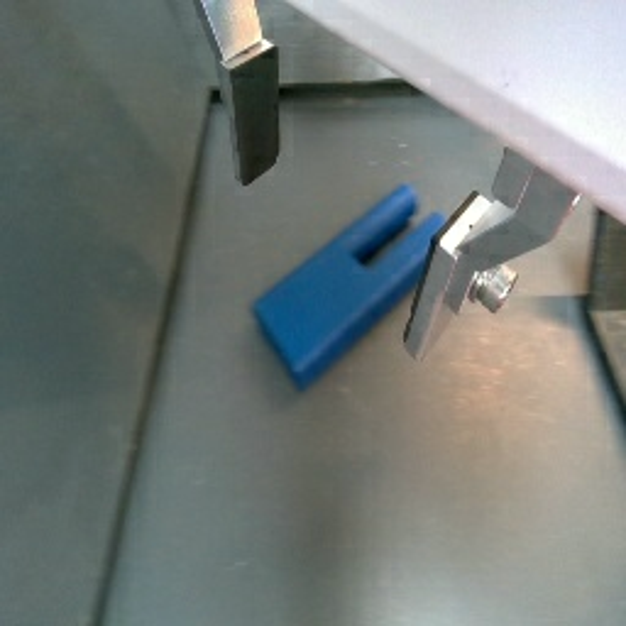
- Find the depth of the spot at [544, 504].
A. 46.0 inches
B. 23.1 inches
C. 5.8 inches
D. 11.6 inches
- C
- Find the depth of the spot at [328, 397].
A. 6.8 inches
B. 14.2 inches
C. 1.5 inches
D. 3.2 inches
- A
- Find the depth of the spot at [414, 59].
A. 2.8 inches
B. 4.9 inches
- A
